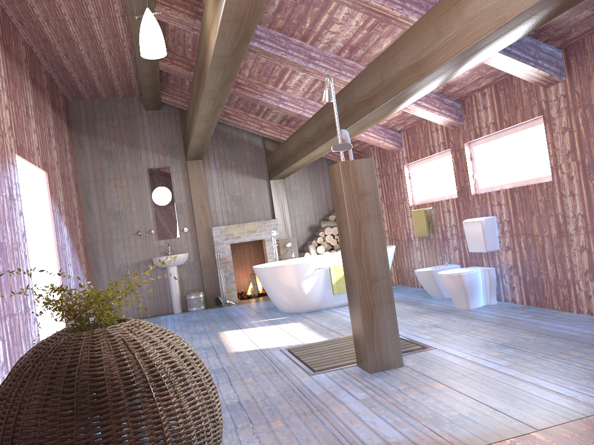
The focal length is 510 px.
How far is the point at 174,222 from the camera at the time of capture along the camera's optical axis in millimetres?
8544

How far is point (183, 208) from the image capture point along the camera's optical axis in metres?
8.62

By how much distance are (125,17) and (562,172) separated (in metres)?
4.69

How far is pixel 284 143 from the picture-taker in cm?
760

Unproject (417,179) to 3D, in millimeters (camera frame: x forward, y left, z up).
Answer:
(7267, -1700, 610)

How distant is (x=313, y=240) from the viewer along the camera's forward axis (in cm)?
876

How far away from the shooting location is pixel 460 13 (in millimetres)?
3103

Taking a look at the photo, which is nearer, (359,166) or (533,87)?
(359,166)

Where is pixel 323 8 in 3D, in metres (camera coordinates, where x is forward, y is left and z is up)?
(4.58, -0.24, 1.90)

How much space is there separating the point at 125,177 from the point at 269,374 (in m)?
5.57

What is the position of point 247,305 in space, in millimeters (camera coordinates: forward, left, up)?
(8001, 762, -1295)

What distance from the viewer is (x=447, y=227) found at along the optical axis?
631cm

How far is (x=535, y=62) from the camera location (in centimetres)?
414

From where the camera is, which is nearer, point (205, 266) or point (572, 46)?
point (572, 46)

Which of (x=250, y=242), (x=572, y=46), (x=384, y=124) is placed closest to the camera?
(x=572, y=46)

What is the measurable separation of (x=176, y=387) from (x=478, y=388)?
5.92 feet

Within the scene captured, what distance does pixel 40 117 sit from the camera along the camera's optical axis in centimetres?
614

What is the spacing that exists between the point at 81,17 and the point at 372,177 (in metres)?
3.89

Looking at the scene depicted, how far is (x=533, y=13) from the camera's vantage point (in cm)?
264

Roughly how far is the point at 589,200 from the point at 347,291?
6.99 ft

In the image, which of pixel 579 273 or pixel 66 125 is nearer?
pixel 579 273

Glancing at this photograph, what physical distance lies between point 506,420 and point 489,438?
0.22 meters

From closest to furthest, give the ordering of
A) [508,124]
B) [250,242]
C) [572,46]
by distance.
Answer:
[572,46] < [508,124] < [250,242]
